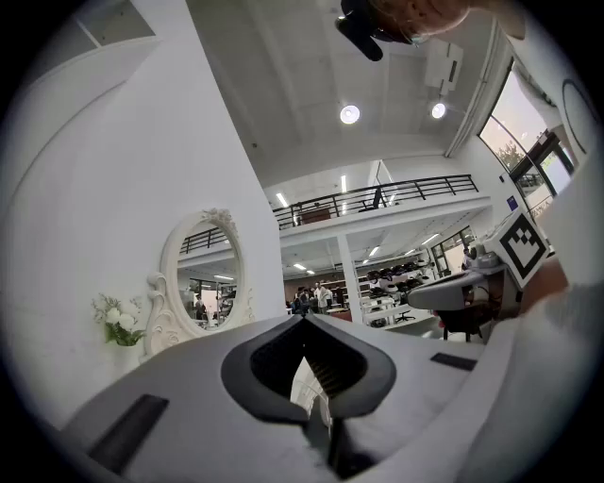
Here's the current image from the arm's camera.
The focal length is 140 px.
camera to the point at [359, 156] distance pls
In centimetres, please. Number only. 444.1
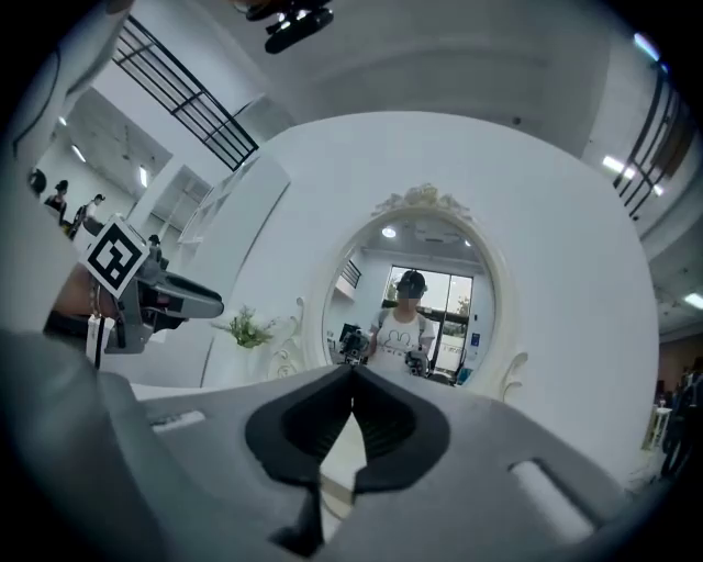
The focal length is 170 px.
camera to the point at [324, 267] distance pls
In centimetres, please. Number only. 52.3
